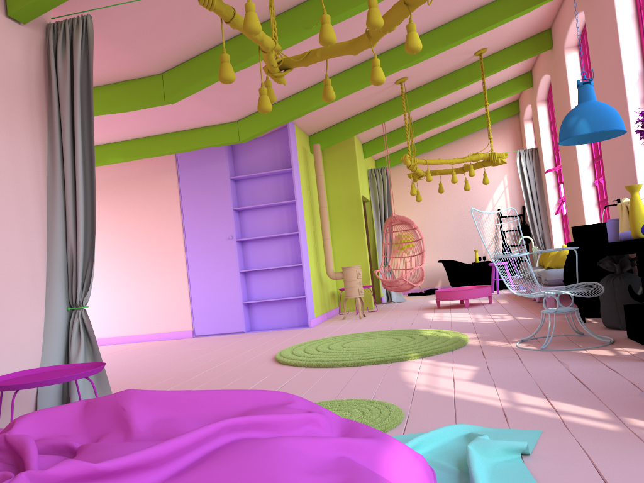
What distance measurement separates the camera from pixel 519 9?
265 inches

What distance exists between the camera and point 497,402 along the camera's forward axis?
10.1ft

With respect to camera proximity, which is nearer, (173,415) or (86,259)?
(173,415)

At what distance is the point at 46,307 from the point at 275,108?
14.9 ft

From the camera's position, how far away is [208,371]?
518 centimetres

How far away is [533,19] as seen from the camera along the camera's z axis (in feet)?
25.9

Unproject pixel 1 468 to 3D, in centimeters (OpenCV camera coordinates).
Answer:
(-87, 60, 151)

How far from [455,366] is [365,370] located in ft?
2.31

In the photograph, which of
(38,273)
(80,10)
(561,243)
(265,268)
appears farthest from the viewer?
(561,243)

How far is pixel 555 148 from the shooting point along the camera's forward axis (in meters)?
10.3

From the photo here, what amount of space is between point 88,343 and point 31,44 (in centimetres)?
205

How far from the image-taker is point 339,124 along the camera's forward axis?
926 cm

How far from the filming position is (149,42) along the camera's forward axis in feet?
16.2

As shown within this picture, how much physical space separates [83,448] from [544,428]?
78.1 inches

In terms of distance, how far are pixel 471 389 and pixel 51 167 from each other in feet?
10.2

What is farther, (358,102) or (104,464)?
(358,102)

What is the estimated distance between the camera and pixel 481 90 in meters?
10.6

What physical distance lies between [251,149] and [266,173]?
1.72 feet

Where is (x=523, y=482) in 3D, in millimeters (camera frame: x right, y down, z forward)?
(726, 843, 2009)

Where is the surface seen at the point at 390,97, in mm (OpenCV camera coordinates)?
(1094, -2418, 8943)

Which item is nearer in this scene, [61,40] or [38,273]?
[38,273]

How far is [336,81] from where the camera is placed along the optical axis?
7.21 metres

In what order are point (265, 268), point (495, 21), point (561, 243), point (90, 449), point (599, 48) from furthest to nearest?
point (561, 243) → point (265, 268) → point (495, 21) → point (599, 48) → point (90, 449)
